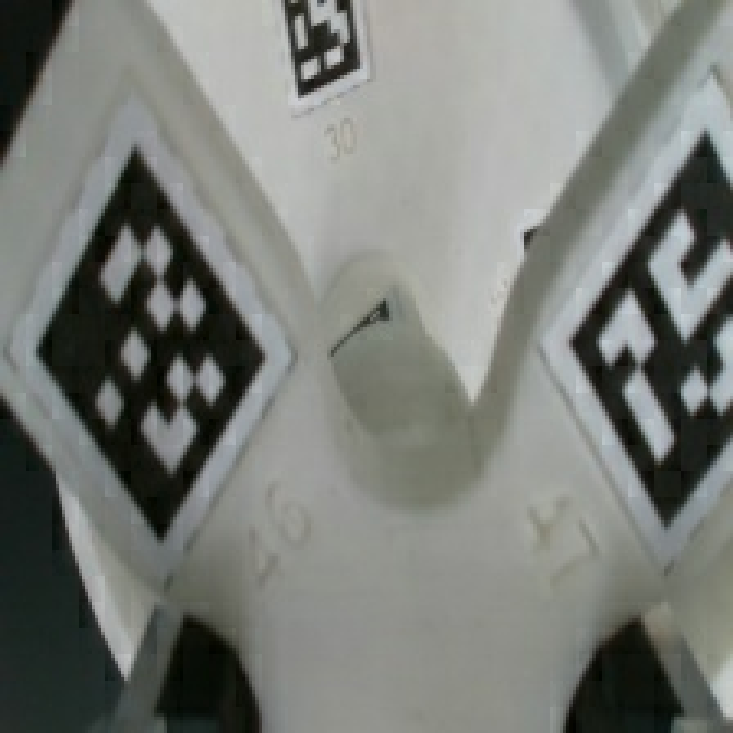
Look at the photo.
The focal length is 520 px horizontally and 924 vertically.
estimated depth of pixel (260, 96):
0.16 m
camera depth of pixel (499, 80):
0.16 m
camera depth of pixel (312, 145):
0.16 m
